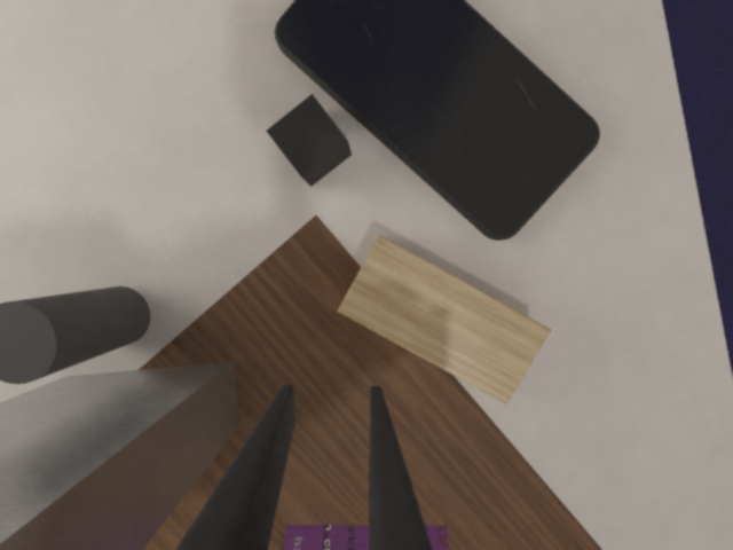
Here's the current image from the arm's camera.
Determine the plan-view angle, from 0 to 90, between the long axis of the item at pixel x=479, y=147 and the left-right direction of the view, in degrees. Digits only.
42
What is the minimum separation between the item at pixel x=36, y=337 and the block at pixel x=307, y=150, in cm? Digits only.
10.0
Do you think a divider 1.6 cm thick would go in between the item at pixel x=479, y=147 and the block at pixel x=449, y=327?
yes
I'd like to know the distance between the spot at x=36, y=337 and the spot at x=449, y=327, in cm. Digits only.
15.6
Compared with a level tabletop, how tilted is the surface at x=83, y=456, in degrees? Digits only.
90
